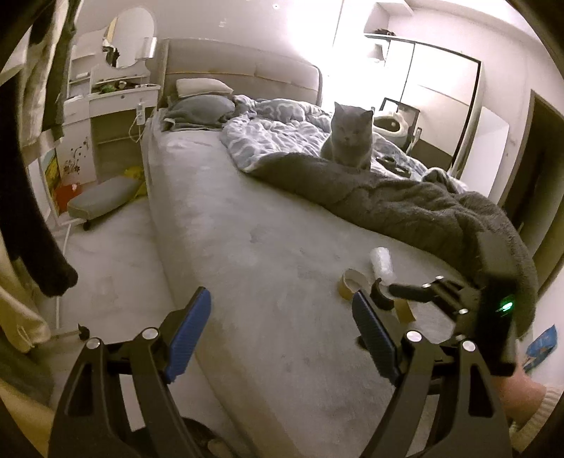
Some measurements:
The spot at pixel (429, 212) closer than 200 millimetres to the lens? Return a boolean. false
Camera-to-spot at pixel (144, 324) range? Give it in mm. ~565 millimetres
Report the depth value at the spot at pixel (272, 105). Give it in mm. ~1275 millimetres
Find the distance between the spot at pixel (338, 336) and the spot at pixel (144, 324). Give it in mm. ~640 millimetres
